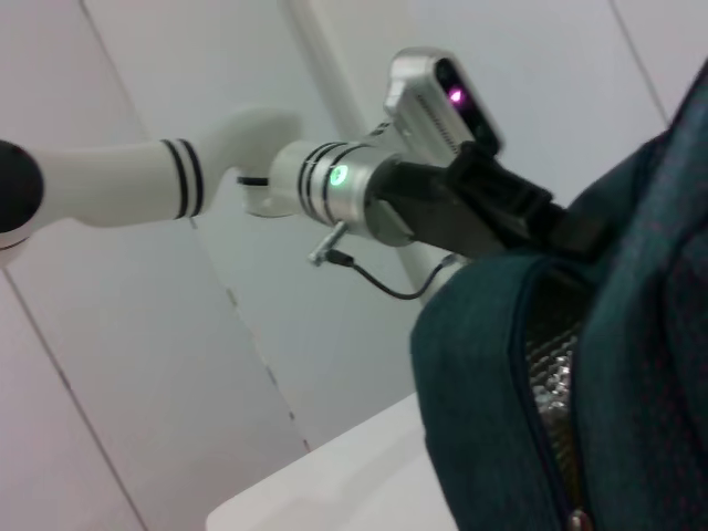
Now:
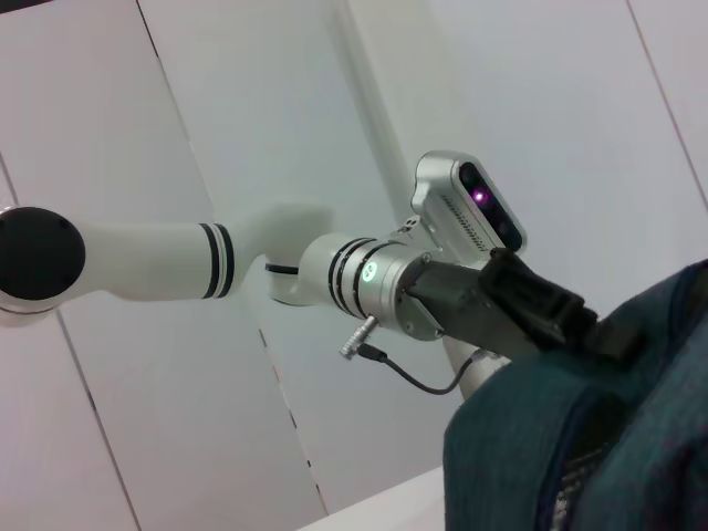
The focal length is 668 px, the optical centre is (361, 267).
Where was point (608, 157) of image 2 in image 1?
[559, 66]
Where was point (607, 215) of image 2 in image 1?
[562, 125]
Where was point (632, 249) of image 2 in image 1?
[589, 157]
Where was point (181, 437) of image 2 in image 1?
[162, 402]
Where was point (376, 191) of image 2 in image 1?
[330, 135]
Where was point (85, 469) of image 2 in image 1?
[68, 445]
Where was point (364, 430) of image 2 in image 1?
[343, 375]
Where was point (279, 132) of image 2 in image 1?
[223, 83]
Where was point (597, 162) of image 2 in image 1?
[548, 72]
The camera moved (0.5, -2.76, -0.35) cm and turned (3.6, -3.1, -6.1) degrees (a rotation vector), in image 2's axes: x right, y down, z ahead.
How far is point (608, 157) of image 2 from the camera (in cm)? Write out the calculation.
Match in image 1: (559, 66)
Lens distortion: small
Corrected for the turn = (559, 66) rotated by (-3.6, 3.1, 6.1) degrees = (614, 132)
Shift in y = 132 - 157 = -25 px
Pixels from centre = 132 - 267 = -135 px
Depth = (focal length × move down - pixels from centre × move ahead) / shift = (668 × (-2.76) - (-135) × (-0.35)) / (-25) = (-1843.68 - 47.25) / (-25) = -1890.93 / (-25) = 75.6 cm
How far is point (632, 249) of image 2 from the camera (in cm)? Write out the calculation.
Match in image 1: (589, 157)
Lens distortion: small
Corrected for the turn = (589, 157) rotated by (-3.6, 3.1, 6.1) degrees = (637, 225)
Shift in y = 225 - 249 = -24 px
Pixels from centre = 225 - 267 = -42 px
Depth = (focal length × move down - pixels from centre × move ahead) / shift = (668 × (-2.76) - (-42) × (-0.35)) / (-24) = (-1843.68 - 14.7) / (-24) = -1858.38 / (-24) = 77.4 cm
